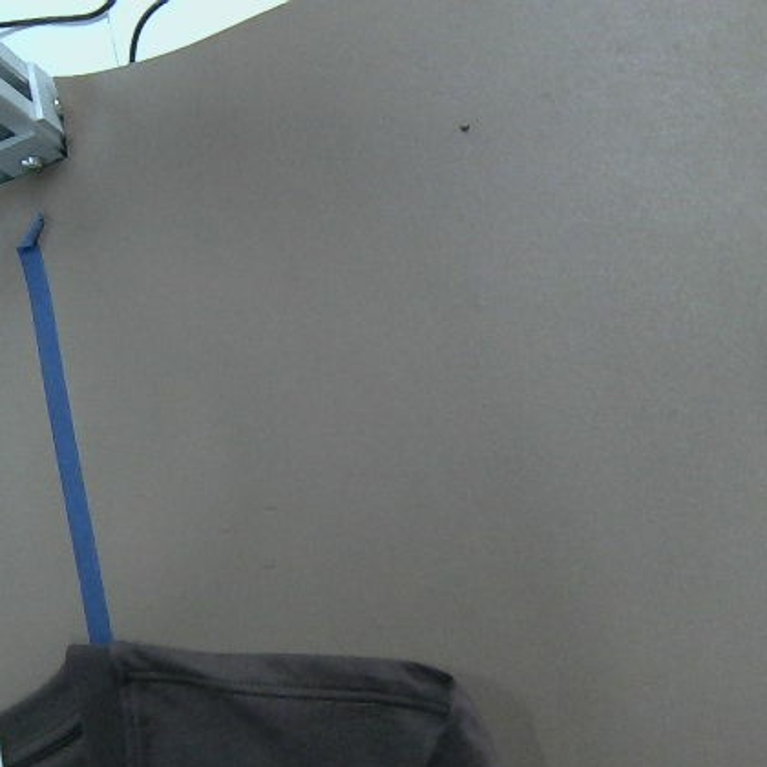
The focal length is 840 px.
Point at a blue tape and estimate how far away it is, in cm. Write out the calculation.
Pixel: (30, 247)
Edges: (29, 227), (98, 643)
Apparent size = sqrt((98 - 29)**2 + (643 - 227)**2) = 422 px
Actual size ~ 17.5 cm
Distance from the camera = focal length * actual size / apparent size = 840 * 17.5 / 422 = 34.8 cm
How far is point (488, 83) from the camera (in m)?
0.309
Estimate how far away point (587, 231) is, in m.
0.293
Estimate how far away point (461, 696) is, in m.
0.284
